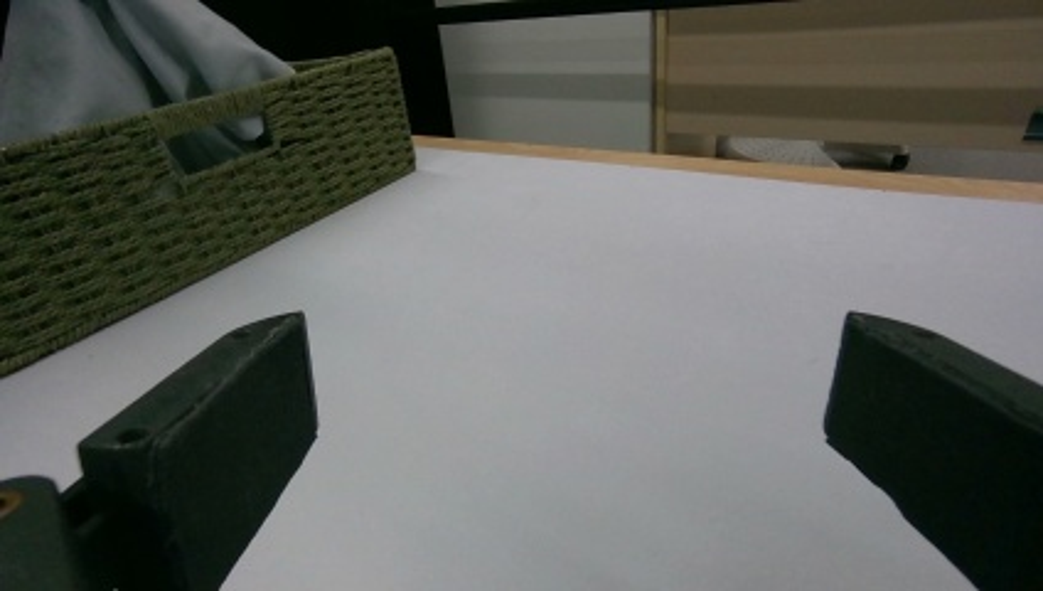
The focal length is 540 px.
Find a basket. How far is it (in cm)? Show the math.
Position in the image: (121, 227)
Endpoints: (147, 113), (222, 266)
Size in pixels = √((222 − 147)² + (266 − 113)²) = 170 px
Real size ≈ 11.5 cm
Distance from the camera = focal length × real size ÷ size in pixels = 540 × 11.5 ÷ 170 = 36.5 cm
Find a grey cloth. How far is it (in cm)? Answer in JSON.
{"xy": [107, 57], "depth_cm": 36.5}
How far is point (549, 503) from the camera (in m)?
0.200
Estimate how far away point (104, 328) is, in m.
0.355
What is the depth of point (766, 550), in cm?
17.5
